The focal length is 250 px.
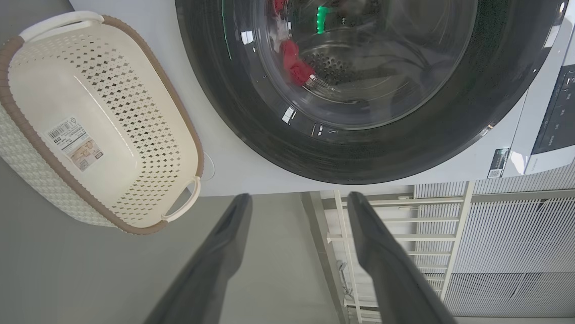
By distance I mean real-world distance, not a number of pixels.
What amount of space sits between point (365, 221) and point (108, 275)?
55.5cm

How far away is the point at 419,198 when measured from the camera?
5.598 ft

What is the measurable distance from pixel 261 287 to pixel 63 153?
86.9cm

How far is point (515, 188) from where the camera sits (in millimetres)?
1483

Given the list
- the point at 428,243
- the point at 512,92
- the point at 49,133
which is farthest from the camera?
the point at 428,243

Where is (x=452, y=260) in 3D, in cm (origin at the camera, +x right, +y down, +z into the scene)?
(133.6, 80.0, 185.0)

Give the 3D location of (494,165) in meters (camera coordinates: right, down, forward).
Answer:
(0.386, 0.007, 0.432)

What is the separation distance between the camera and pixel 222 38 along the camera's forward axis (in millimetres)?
379

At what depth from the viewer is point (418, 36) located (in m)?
0.374

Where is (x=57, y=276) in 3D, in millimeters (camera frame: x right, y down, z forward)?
(-366, 181, 379)

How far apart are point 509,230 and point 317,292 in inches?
59.95

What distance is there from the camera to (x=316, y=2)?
425 mm

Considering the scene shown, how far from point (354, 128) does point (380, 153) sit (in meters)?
0.062

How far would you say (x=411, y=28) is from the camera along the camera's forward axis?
378 millimetres

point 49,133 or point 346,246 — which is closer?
point 49,133

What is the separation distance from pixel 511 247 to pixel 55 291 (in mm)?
2590

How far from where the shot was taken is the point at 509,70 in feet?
1.015

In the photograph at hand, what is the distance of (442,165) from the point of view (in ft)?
1.485

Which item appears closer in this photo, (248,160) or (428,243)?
(248,160)

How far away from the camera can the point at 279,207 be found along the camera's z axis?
4.404ft

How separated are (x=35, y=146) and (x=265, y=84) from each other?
0.308m

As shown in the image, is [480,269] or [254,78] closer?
[254,78]

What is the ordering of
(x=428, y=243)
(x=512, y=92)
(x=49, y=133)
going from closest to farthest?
(x=512, y=92)
(x=49, y=133)
(x=428, y=243)
